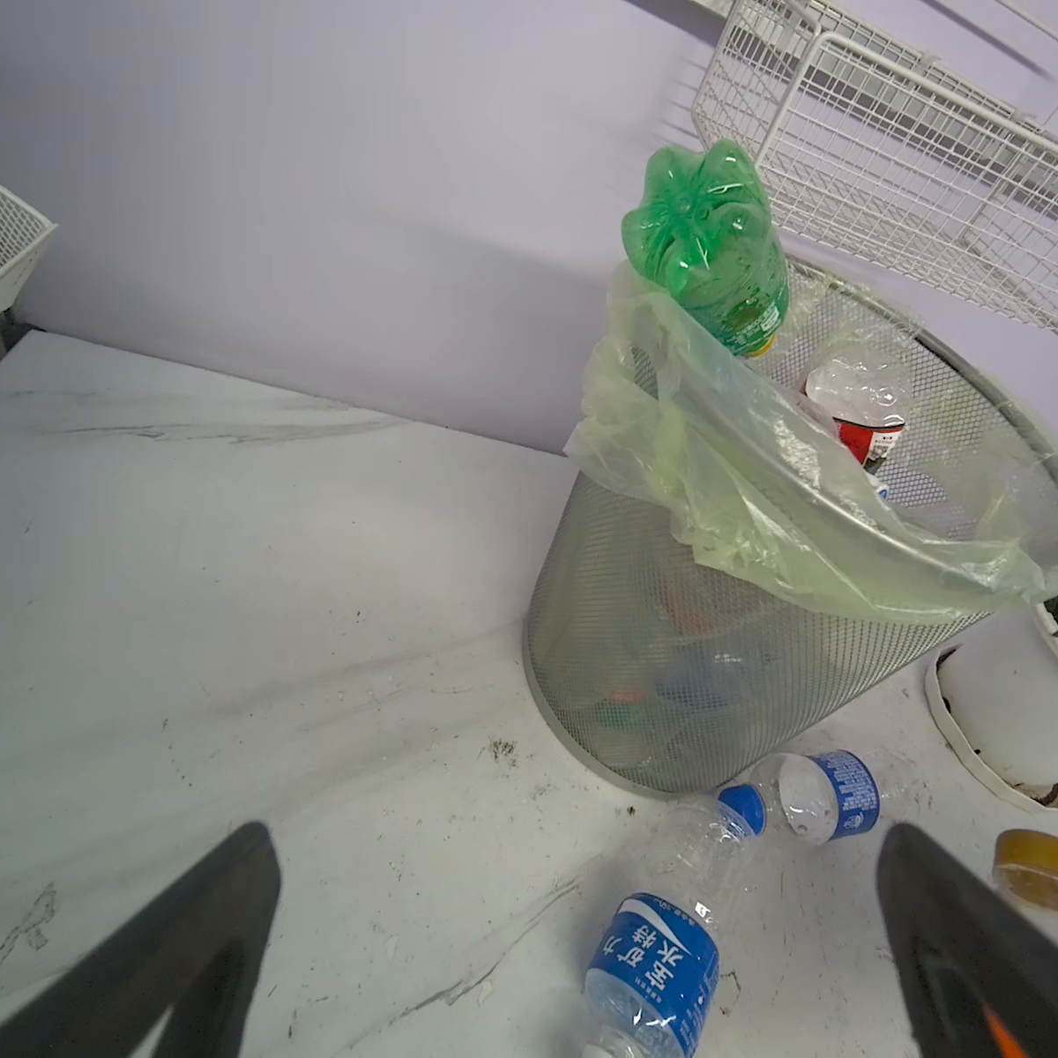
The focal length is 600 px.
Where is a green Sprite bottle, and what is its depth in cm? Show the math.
Position in the image: (701, 244)
Edge pixels: (638, 272), (774, 232)
Size in the image = sqrt((774 - 638)^2 + (272 - 232)^2) = 142 px
Actual size ≈ 6.2 cm
Depth = focal length * actual size / size in the image = 600 * 6.2 / 142 = 26.2 cm
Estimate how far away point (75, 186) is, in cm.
45.5
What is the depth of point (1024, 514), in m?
0.323
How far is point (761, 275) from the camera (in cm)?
27.6
